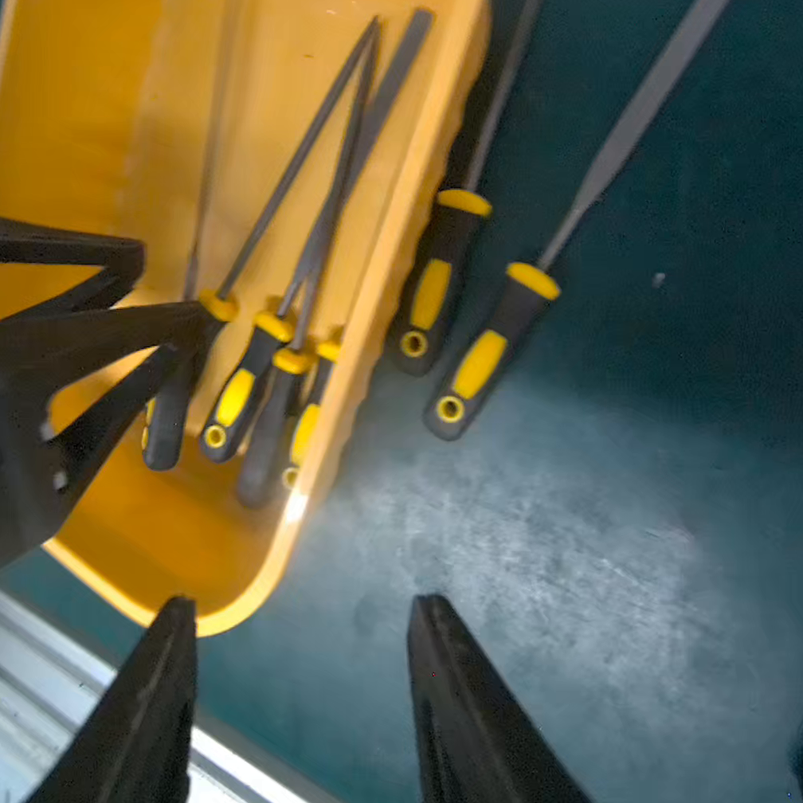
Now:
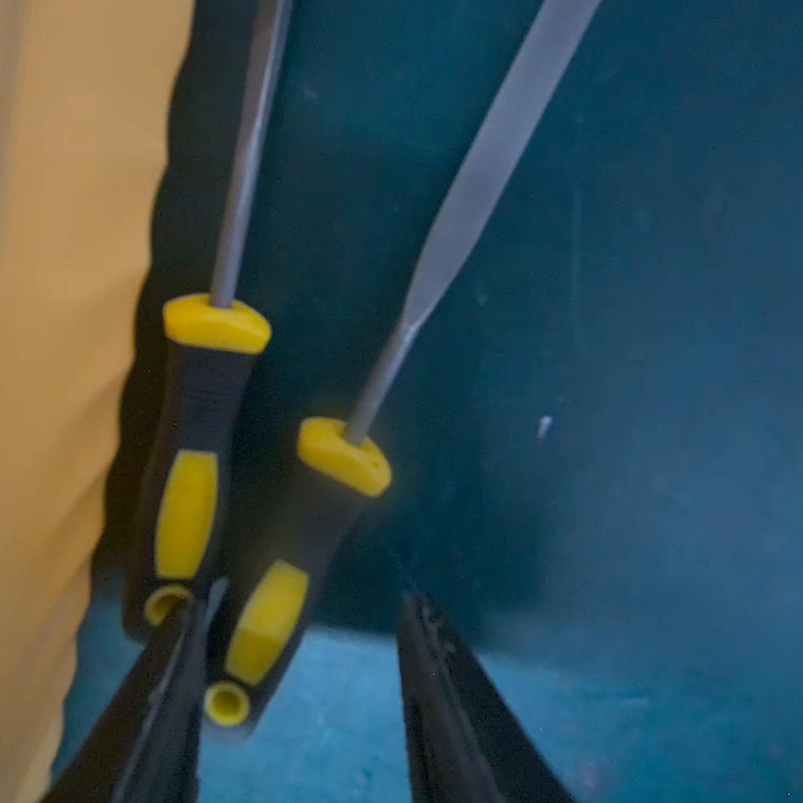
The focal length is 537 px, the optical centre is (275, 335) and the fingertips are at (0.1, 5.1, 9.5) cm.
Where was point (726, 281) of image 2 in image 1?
[783, 197]
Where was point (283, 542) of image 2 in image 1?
[491, 321]
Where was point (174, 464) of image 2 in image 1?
[428, 265]
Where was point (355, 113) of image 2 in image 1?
[554, 103]
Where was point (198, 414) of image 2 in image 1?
[446, 244]
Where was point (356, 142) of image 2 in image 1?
[553, 118]
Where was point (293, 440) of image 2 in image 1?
[502, 272]
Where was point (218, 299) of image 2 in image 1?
[465, 188]
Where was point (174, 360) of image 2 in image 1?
[444, 220]
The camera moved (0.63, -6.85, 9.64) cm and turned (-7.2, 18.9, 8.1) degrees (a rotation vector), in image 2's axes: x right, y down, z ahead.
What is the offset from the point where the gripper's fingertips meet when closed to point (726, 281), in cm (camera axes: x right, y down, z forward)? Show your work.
Same point in image 1: (783, 197)
Lens distortion: small
With the camera's turn undone = (783, 197) rotated by (7.2, -18.9, -8.1) degrees = (510, 110)
Shift in x = 510 - 726 = -216 px
Pixels from centre = 510 - 275 = 235 px
Depth = (focal length * move right - pixels from centre * move ahead) / shift = (537 * 0.63 - 235 * 9.64) / (-216) = (338.31 - 2265.4) / (-216) = -1927.09 / (-216) = 8.9 cm
Right of the camera = (x - centre x) * depth / focal length = (726 - 275) * 8.9 / 537 = 7.5 cm
Down from the camera = (y - centre y) * depth / focal length = (281 - 335) * 8.9 / 537 = -0.9 cm
From the fingertips = (right, down, depth) - fingertips = (7.5, -0.9, 8.9) - (0.1, 5.1, 9.5) = (7.4, -6.0, -0.6) cm
If I closed now, would that point be between the fingertips? no
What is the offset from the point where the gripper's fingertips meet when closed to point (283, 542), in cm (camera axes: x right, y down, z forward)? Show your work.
Same point in image 1: (491, 321)
Lens distortion: small
With the camera's turn undone = (491, 321) rotated by (7.2, -18.9, -8.1) degrees = (297, 239)
Shift in y = 239 - 542 = -303 px
Pixels from centre = 239 - 335 = -96 px
Depth = (focal length * move down - pixels from centre * move ahead) / shift = (537 * (-6.85) - (-96) * 9.64) / (-303) = (-3678.45 - (-925.44)) / (-303) = -2753.01 / (-303) = 9.1 cm
Right of the camera: about 0.1 cm
Down from the camera: about 3.3 cm
From the fingertips = (right, down, depth) - fingertips = (0.1, 3.3, 9.1) - (0.1, 5.1, 9.5) = (0.0, -1.8, -0.4) cm
If I closed now, would that point be between the fingertips? maybe
